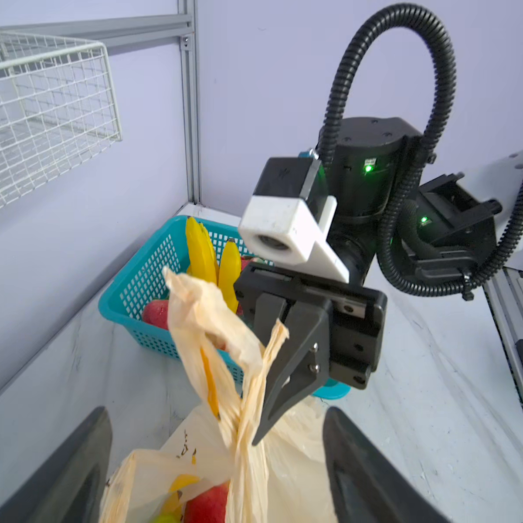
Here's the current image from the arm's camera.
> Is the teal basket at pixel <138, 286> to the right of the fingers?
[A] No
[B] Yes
[A]
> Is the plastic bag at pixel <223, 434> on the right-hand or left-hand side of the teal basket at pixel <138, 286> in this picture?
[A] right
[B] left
[A]
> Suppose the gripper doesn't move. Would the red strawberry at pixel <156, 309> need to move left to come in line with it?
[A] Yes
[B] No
[B]
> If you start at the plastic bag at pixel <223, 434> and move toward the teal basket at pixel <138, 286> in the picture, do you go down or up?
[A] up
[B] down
[A]
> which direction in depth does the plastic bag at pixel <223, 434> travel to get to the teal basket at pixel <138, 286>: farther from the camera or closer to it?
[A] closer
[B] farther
[B]
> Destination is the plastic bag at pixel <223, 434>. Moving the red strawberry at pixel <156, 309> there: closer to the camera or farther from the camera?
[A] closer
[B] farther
[A]
